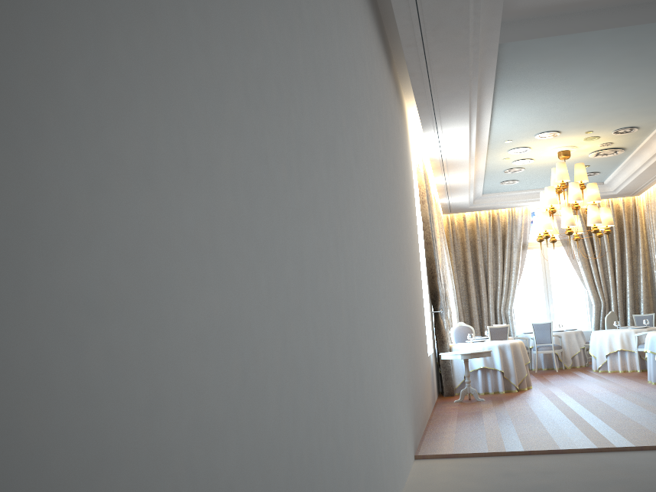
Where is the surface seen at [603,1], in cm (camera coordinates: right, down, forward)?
(298, -264, 723)

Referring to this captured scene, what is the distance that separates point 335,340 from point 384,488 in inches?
63.9

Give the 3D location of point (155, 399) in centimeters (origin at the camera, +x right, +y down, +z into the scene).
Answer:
(-34, 31, 137)

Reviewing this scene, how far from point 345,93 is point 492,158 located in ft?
30.5

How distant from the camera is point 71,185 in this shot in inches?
45.0

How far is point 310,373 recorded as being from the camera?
8.77 feet

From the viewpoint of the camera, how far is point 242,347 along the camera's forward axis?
1.91 meters

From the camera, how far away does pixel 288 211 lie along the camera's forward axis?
256cm

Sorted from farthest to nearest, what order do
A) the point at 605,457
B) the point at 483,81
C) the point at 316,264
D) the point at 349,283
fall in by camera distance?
1. the point at 483,81
2. the point at 605,457
3. the point at 349,283
4. the point at 316,264

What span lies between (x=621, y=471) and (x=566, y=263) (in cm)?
1927

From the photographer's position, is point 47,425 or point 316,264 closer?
point 47,425

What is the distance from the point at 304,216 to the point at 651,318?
48.1ft

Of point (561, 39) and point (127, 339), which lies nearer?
point (127, 339)

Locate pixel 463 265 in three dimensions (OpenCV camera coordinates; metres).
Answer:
(3.59, 0.52, 17.79)

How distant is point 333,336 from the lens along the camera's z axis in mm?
3187

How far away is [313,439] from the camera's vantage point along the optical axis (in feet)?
8.58

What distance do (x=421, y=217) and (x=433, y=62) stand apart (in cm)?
451

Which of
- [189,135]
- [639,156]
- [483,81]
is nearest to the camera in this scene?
[189,135]

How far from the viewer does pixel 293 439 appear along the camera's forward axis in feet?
7.70

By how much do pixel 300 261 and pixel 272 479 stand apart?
0.88 m

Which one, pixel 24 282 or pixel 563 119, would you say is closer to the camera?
pixel 24 282

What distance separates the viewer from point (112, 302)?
124cm

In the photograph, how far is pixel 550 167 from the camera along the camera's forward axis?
14.1 meters
